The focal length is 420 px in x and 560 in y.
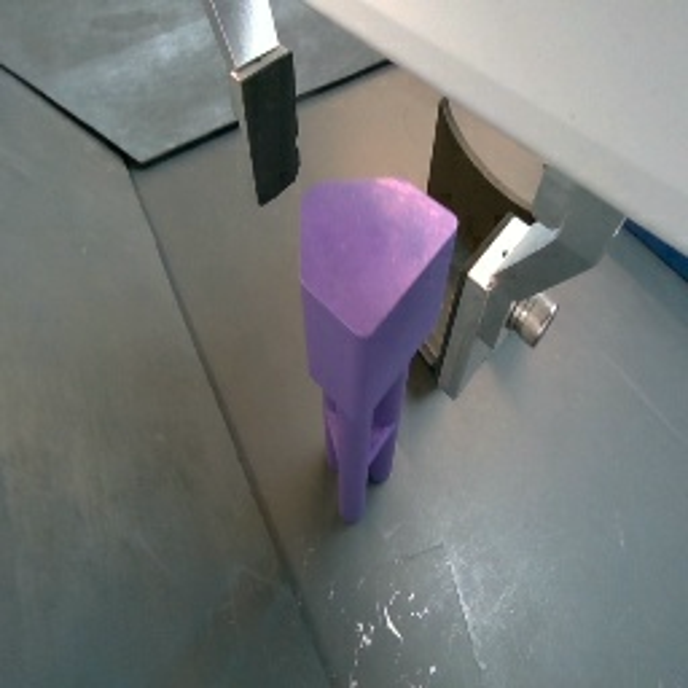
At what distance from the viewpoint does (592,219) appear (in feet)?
0.266

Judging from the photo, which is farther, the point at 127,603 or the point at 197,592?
the point at 197,592

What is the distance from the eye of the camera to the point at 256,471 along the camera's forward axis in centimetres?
26.5

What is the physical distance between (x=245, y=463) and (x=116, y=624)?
113 mm

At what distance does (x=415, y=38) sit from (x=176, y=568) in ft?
0.604

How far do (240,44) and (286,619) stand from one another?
19.1cm

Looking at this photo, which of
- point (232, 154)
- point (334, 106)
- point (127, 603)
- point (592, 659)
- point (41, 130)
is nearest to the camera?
point (127, 603)

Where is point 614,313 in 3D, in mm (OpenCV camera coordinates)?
(211, -17, 315)

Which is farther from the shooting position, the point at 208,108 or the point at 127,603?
the point at 208,108

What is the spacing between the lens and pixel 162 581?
0.181 meters

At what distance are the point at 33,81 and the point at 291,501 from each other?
361 millimetres

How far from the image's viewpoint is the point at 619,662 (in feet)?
0.701

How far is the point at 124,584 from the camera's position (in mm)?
170

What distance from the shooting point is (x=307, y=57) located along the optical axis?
1.467 feet

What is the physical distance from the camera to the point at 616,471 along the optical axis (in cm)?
26.0

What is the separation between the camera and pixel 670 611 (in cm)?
22.4

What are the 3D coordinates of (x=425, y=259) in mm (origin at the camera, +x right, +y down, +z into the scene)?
(29, -21, 136)

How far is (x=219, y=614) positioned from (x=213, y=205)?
27.1cm

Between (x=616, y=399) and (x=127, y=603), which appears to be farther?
(x=616, y=399)

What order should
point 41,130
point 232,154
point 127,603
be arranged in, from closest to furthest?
point 127,603 < point 41,130 < point 232,154

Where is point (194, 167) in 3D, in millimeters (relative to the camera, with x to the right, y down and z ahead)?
(-136, -127, 401)

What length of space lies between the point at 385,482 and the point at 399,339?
0.133 m

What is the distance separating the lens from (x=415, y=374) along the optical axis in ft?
0.966
